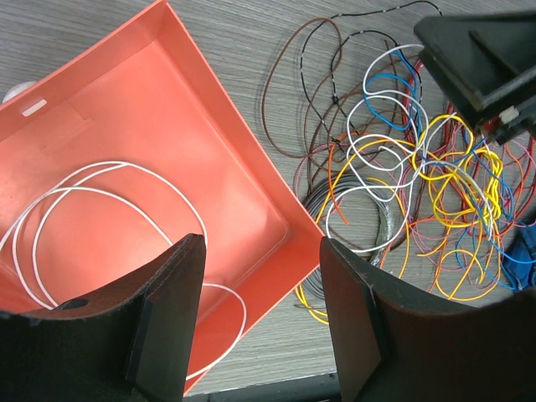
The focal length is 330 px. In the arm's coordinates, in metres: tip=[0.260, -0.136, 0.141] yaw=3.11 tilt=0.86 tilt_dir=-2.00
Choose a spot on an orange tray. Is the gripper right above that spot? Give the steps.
Orange tray: pixel (140, 100)
Spot straight below the gripper: (198, 211)
Offset right in the picture ≈ -0.042 m
Offset up in the picture ≈ 0.083 m
Picture right, in the arm's axes = (cos(yaw), sin(yaw)) = (cos(3.11), sin(3.11)) = (-1.000, 0.032)
Picture up, in the arm's axes = (-sin(yaw), cos(yaw)) = (-0.032, -1.000)
Move = offset right · picture right + offset up · picture up = -0.042 · (-1.000, 0.032) + 0.083 · (-0.032, -1.000) = (0.039, -0.084) m
New position = tip + move = (0.260, -0.136) + (0.039, -0.084) = (0.299, -0.220) m
Length of the move = √(0.039² + (-0.084)²) = 0.093 m
Lined up (within 0.02 m)? 0.093 ≥ 0.02, so no
